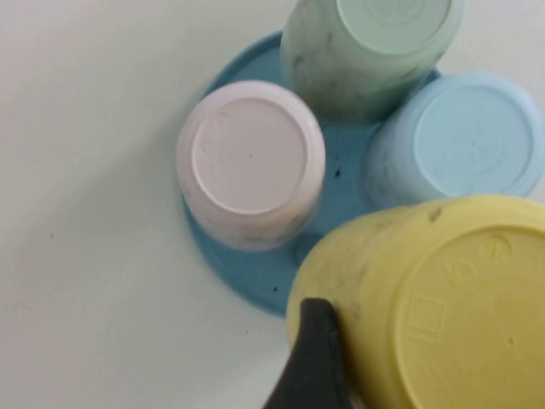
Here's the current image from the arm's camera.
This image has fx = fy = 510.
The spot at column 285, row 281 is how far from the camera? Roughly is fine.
351 mm
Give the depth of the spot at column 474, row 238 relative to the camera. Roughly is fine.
96 mm
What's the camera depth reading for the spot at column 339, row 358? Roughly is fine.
87 mm
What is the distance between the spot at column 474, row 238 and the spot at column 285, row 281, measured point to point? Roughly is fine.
260 mm
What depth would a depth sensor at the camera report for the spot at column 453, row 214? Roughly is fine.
99 mm
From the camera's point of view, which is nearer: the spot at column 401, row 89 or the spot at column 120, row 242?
The spot at column 401, row 89
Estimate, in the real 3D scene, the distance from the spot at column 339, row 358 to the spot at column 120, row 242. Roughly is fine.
294 mm
